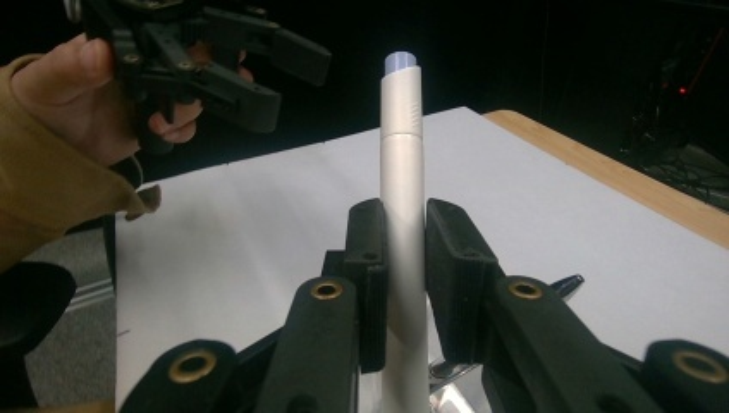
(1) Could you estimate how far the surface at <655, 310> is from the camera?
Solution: 291 millimeters
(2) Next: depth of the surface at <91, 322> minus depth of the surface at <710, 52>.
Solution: -529 millimeters
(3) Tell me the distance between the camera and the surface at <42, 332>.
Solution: 285 millimeters
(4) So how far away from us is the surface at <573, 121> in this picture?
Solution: 1471 millimeters
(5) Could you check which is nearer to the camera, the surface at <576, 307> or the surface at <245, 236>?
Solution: The surface at <576, 307>
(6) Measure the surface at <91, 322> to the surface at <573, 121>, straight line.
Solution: 1773 millimeters
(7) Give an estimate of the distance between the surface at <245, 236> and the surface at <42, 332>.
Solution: 167 millimeters
